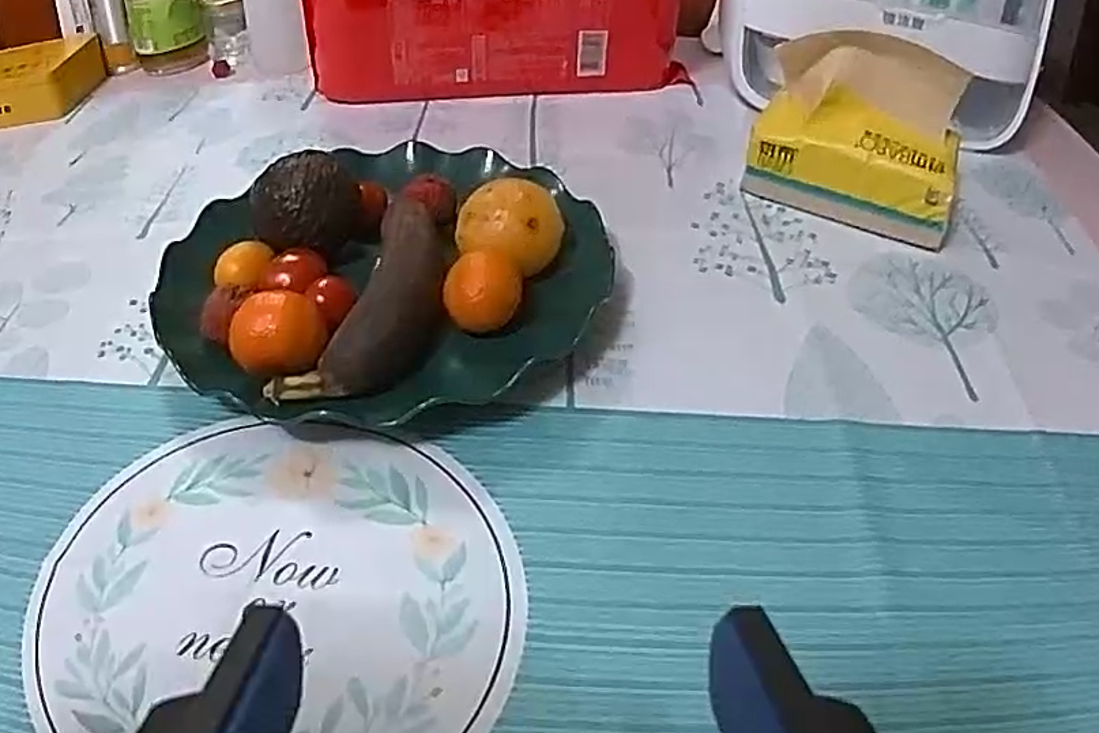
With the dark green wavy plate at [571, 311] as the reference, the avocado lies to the left in the picture.
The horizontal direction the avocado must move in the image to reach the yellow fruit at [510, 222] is right.
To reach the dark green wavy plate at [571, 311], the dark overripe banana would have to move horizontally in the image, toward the right.
